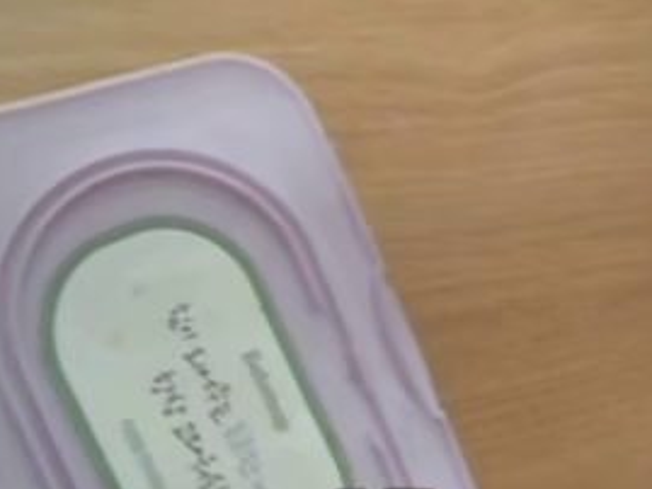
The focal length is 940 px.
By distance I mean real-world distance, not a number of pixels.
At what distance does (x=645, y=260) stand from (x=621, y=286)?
1.2 centimetres

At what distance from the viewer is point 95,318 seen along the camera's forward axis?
0.588 feet

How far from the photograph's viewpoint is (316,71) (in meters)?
0.23

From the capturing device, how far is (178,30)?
0.22 meters

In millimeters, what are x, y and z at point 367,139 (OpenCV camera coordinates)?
(11, -26, 234)

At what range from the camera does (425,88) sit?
242 millimetres

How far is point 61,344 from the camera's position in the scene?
178 mm

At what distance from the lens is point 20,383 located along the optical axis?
0.17 m

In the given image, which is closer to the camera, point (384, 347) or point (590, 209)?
point (384, 347)

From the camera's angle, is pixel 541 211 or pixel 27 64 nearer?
pixel 27 64

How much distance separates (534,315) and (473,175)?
0.04 m

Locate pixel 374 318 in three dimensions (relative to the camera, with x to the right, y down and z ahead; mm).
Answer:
(12, 18, 223)

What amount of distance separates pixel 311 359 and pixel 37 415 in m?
0.05

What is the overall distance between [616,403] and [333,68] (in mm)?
118

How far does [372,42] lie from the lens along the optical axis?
0.780 ft

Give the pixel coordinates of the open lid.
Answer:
[168,388]

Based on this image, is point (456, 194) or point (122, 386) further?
point (456, 194)

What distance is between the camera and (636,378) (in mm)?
255
